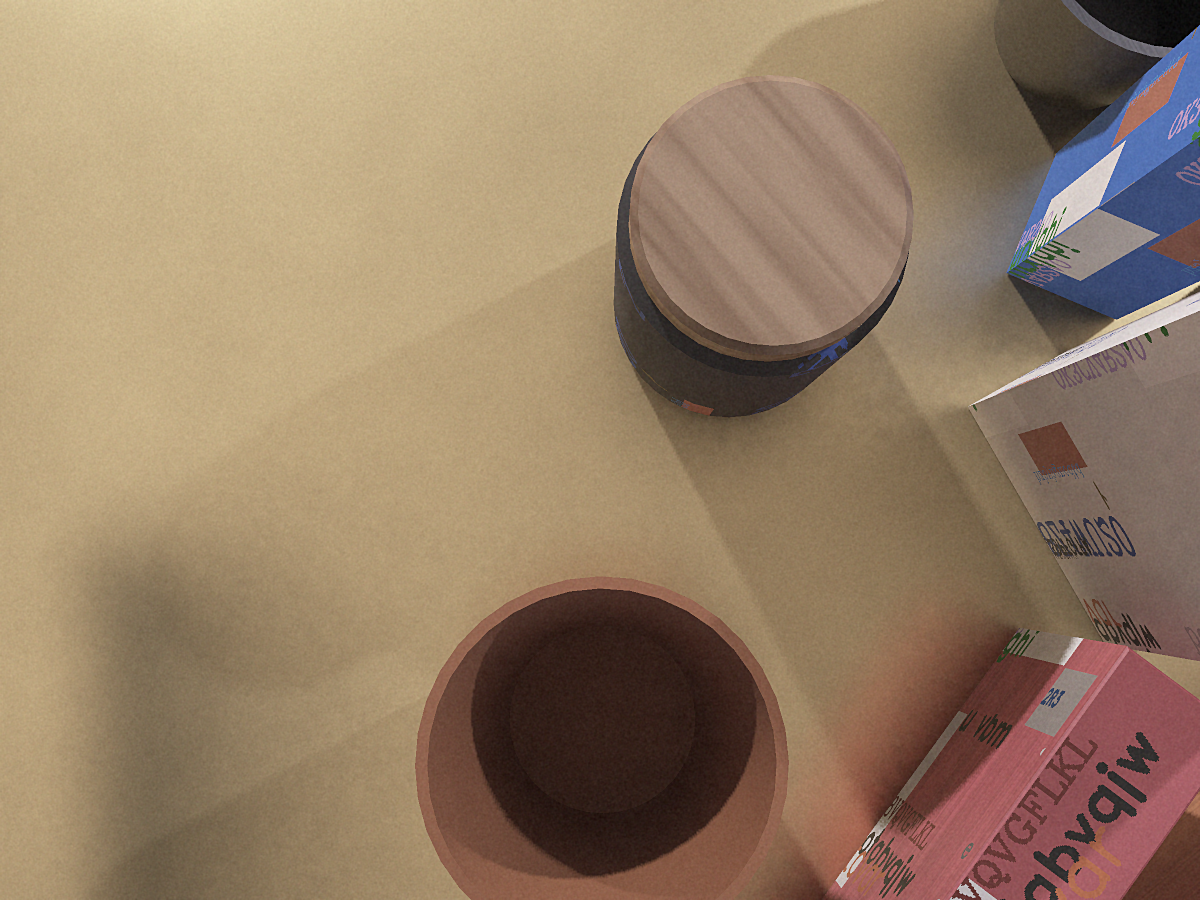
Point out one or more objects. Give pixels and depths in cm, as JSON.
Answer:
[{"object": "cup", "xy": [601, 750], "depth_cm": 46.6}]

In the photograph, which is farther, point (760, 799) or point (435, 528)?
point (435, 528)

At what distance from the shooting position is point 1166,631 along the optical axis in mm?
409

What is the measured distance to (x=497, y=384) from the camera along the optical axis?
1.568 ft

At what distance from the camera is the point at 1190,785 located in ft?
1.216

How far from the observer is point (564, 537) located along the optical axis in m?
0.474

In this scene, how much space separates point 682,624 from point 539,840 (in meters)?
0.081

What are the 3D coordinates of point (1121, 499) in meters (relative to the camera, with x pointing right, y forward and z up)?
(0.136, 0.388, -0.013)

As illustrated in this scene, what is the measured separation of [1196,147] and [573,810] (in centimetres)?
26.3

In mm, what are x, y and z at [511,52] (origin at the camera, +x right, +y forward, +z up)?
(-29, 486, 130)

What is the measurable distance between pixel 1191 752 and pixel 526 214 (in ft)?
0.833

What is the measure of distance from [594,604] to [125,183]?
214mm

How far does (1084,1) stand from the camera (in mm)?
482

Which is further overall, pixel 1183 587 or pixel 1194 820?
pixel 1194 820

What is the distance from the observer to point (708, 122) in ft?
1.148

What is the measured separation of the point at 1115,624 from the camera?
449 mm

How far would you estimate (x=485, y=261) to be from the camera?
0.481m
